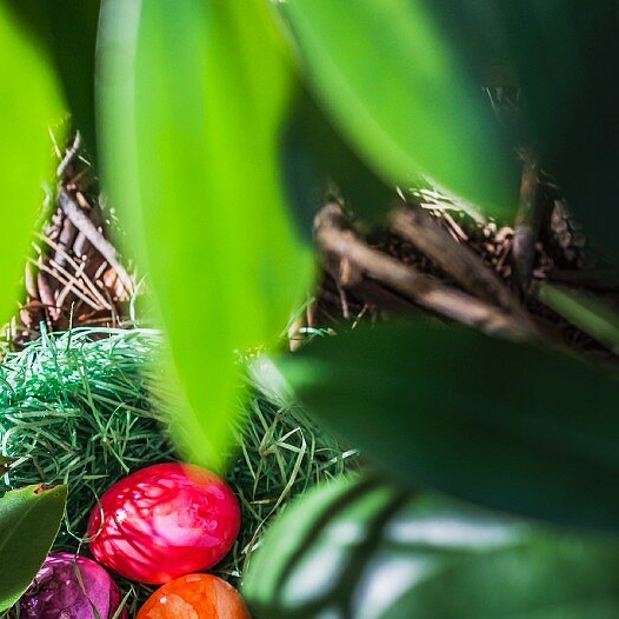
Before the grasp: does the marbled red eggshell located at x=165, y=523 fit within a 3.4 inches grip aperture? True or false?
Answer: true
